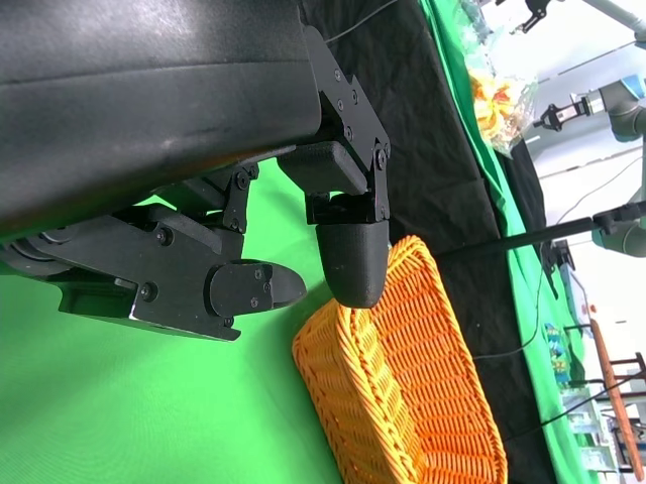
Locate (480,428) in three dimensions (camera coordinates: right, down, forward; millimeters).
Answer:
(164, 201, 426)

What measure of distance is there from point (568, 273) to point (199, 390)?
1.497 meters

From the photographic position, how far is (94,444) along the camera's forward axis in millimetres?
199

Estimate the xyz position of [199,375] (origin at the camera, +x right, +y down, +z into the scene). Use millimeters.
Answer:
(-85, 87, 259)

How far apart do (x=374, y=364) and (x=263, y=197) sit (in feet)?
0.666

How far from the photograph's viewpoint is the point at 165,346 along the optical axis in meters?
0.245

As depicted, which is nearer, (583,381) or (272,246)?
(272,246)

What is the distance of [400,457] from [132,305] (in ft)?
0.818

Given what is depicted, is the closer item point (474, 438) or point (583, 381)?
point (474, 438)

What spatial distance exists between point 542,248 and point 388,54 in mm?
654

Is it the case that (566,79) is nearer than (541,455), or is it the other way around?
(541,455)

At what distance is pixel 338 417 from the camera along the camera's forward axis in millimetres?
317

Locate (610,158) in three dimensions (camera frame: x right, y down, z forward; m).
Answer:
(1.066, -0.318, 1.489)

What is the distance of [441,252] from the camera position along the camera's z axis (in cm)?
79.5

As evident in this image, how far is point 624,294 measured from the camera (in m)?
1.641

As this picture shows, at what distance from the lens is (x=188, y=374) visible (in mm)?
253

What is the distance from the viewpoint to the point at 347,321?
0.887 feet

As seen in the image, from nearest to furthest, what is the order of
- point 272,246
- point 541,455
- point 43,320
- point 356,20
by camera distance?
point 43,320
point 272,246
point 356,20
point 541,455

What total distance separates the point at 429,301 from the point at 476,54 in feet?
1.723

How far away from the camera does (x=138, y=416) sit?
0.723 feet

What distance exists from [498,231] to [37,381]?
73.7 centimetres

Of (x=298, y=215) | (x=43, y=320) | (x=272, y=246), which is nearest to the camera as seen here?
(x=43, y=320)

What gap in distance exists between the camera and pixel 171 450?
0.753 ft
